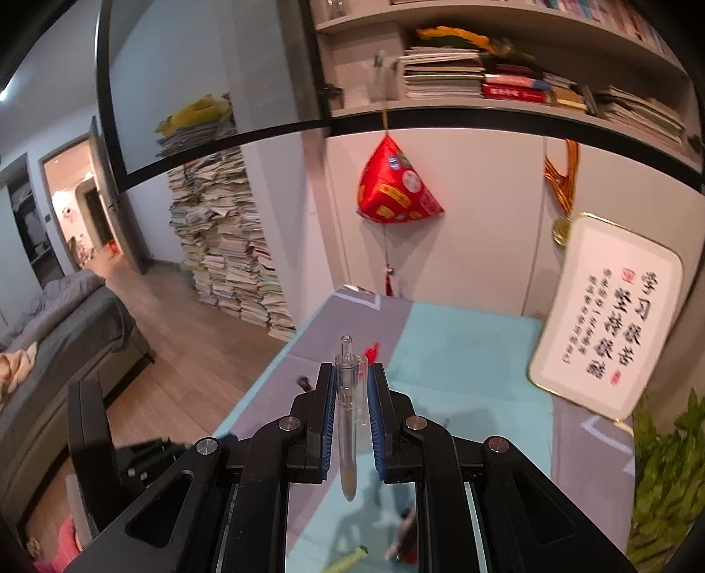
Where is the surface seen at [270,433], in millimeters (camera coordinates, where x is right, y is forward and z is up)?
(-24, 74, -41)

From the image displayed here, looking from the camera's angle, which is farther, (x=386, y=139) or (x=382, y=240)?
(x=382, y=240)

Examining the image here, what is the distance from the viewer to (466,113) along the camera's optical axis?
17.15 inches

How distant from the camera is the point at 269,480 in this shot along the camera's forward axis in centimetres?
5.6

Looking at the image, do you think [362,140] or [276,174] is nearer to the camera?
[362,140]

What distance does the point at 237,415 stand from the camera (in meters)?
0.35

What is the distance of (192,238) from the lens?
1.28m

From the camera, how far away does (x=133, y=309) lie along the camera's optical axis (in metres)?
1.84

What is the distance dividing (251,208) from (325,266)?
0.39 meters

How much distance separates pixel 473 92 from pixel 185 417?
1.48 m

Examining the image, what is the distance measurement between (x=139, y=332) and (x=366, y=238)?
1.33 m

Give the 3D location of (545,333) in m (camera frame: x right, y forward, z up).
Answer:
(0.263, 0.296, -0.044)

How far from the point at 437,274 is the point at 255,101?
2.168ft

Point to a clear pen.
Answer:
(348,418)

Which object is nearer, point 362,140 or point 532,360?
point 532,360

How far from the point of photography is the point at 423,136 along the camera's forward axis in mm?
498

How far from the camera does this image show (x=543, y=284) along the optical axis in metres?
0.55

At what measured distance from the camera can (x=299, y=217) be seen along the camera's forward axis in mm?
719
